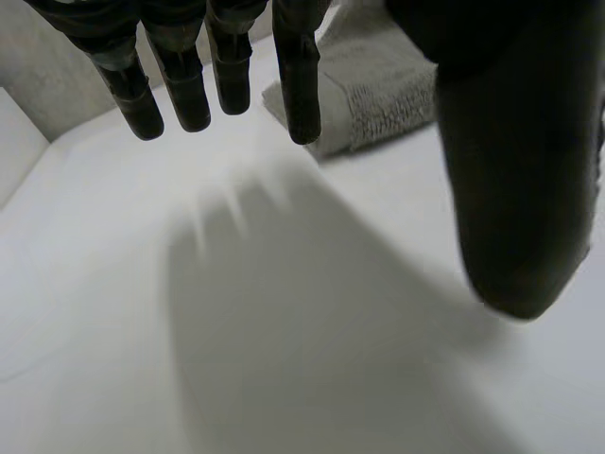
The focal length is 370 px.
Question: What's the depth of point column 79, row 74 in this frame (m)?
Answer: 0.564 meters

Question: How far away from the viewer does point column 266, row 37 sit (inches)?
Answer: 24.2 inches

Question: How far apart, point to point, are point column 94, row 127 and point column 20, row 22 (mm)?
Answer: 163 millimeters

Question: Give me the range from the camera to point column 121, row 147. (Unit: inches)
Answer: 17.8 inches

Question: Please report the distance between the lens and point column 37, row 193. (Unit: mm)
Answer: 421 millimeters

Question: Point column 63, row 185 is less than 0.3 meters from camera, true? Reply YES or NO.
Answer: NO

